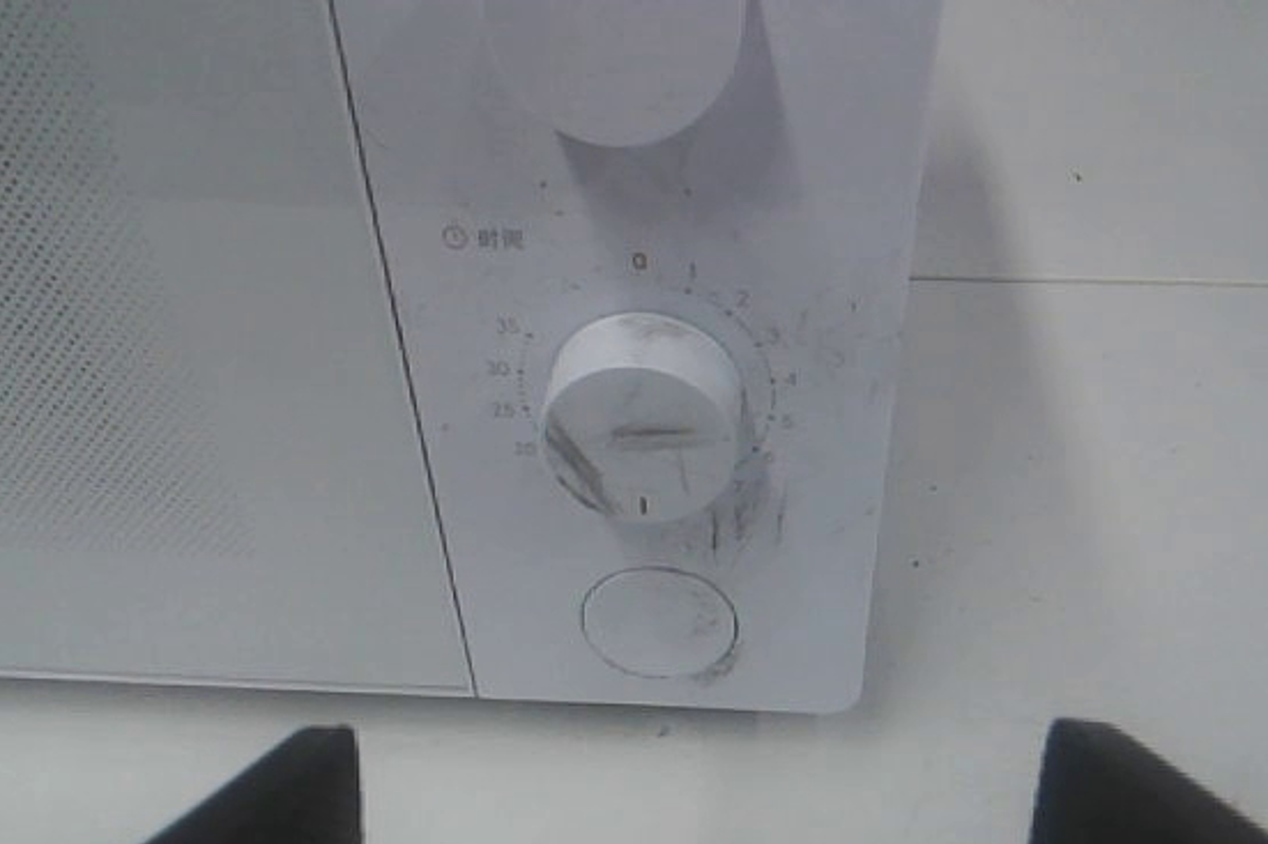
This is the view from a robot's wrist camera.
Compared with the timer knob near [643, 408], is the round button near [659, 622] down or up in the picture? Down.
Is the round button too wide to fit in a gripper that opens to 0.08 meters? No.
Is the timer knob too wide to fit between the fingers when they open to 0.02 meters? Yes.
